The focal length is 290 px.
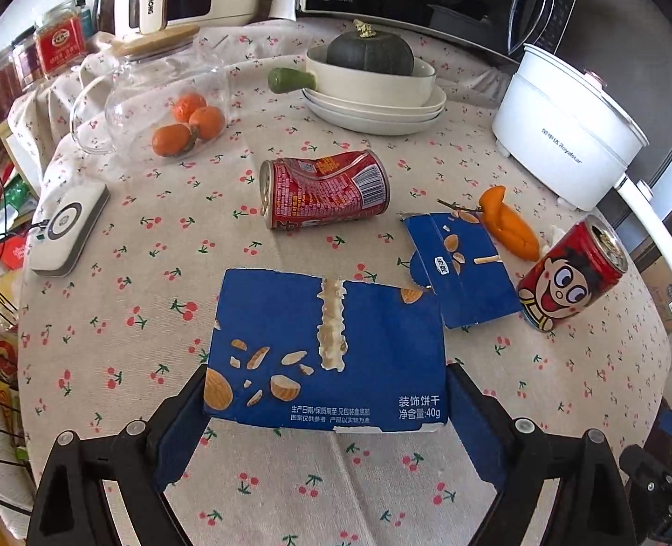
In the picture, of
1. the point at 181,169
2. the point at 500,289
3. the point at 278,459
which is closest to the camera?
the point at 278,459

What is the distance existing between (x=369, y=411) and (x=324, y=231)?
139mm

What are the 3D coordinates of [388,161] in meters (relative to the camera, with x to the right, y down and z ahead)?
(0.053, -0.112, 0.269)

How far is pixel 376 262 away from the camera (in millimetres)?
196

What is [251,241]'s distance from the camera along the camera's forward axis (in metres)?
0.189

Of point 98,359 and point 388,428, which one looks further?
point 98,359

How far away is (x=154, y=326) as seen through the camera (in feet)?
0.480

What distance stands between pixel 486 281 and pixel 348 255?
0.325 ft

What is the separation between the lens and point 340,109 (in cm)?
25.6

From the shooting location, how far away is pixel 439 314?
0.112 meters

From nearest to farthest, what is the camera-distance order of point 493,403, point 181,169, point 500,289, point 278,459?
point 493,403
point 278,459
point 500,289
point 181,169

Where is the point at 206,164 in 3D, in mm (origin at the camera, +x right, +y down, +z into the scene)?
(-118, -101, 229)

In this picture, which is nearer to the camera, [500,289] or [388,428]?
[388,428]

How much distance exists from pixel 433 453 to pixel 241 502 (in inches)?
4.27

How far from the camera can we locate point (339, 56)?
245 mm

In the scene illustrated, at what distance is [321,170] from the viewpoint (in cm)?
20.0

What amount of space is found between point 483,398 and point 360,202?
13.8 cm

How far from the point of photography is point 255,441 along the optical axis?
12.4 centimetres

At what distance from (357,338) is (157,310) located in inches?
5.12

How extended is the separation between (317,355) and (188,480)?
10.6 centimetres

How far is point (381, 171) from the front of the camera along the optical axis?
0.605 feet

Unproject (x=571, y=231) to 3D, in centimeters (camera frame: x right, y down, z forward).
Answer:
(15.6, -3.0, 14.1)

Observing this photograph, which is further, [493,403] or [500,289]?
[500,289]
